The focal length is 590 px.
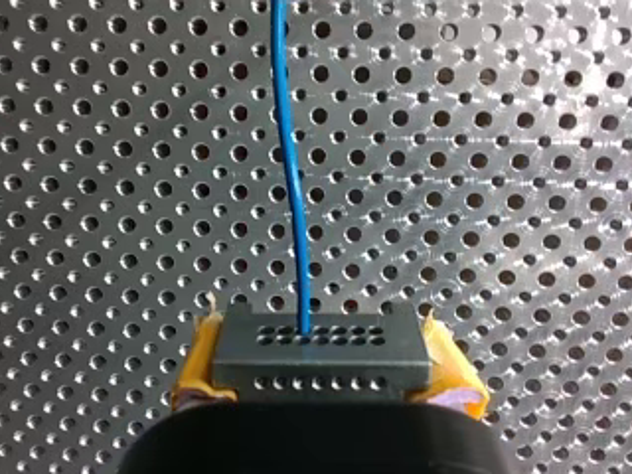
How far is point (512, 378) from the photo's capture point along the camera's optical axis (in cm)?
32.1

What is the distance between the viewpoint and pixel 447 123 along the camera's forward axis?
0.975 ft

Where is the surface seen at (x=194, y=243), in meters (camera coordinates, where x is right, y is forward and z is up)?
(-0.065, 0.315, -0.004)

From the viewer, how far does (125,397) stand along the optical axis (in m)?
0.34

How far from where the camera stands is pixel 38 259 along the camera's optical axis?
323 mm

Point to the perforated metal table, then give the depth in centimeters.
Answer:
(534, 198), 30.0 centimeters

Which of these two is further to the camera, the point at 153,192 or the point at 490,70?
the point at 153,192

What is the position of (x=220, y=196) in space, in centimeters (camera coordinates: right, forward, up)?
(-5.0, 30.9, 2.1)

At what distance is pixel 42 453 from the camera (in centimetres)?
35.2

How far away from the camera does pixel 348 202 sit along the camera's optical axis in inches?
12.05

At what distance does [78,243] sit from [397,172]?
6.90 inches

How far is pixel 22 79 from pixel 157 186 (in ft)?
0.28

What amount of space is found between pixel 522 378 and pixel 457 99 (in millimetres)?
152

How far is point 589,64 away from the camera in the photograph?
28.5 centimetres

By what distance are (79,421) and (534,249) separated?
27.1 centimetres

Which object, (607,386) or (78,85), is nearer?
(78,85)

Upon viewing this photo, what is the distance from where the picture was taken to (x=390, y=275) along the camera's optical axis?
1.040 feet

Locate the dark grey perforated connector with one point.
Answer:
(318, 352)
